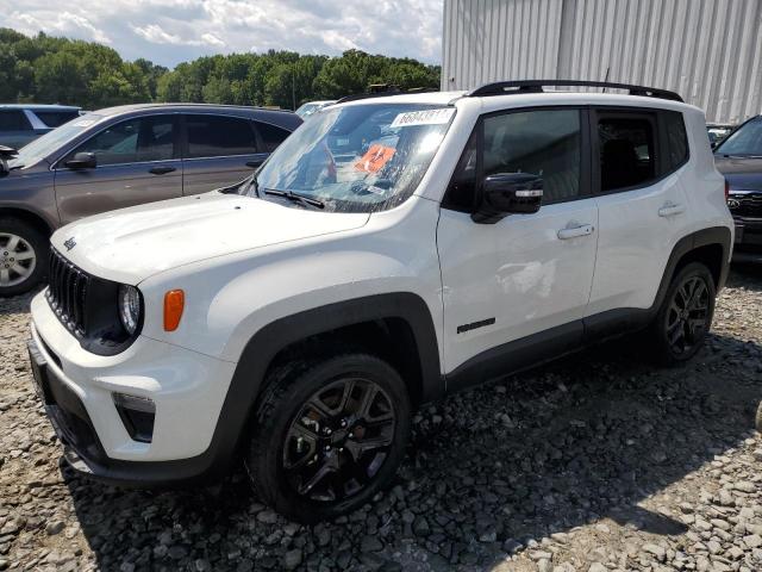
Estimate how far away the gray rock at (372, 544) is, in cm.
231.1
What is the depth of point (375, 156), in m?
2.707
